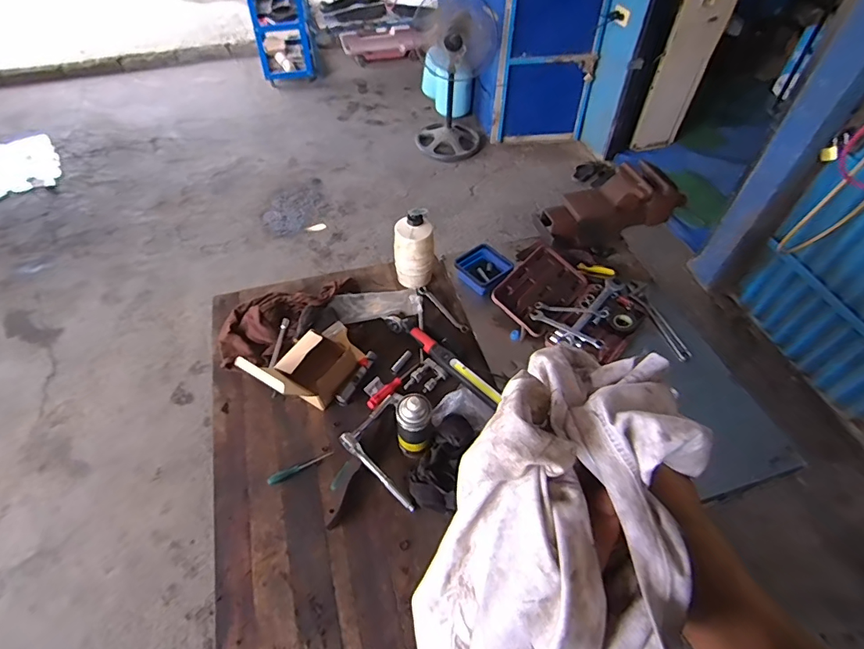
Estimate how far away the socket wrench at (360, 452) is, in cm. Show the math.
Edge pixels: (396, 393), (409, 511)
Actual size across the line of sight ≈ 23.7 cm
Apparent size = √((409 - 396)² + (511 - 393)²) = 119 px
Focal length ≈ 460 px
Distance from the camera = focal length · actual size / apparent size = 460 · 23.7 / 119 = 91.6 cm
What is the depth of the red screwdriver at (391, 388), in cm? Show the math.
Edge pixels: (367, 406), (410, 371)
Actual size across the line of sight ≈ 12.2 cm
Apparent size = √((410 - 367)² + (406 - 371)²) = 55 px
Distance from the camera = focal length · actual size / apparent size = 460 · 12.2 / 55 = 102.0 cm
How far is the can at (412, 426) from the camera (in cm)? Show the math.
Edge pixels: (413, 393), (416, 458)
Actual size across the line of sight ≈ 12.4 cm
Apparent size = √((416 - 413)² + (458 - 393)²) = 65 px
Distance from the camera = focal length · actual size / apparent size = 460 · 12.4 / 65 = 87.8 cm
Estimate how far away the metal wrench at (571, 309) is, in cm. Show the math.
Edge pixels: (534, 306), (609, 312)
Actual size across the line of sight ≈ 17.5 cm
Apparent size = √((609 - 534)² + (312 - 306)²) = 75 px
Distance from the camera = focal length · actual size / apparent size = 460 · 17.5 / 75 = 107.3 cm
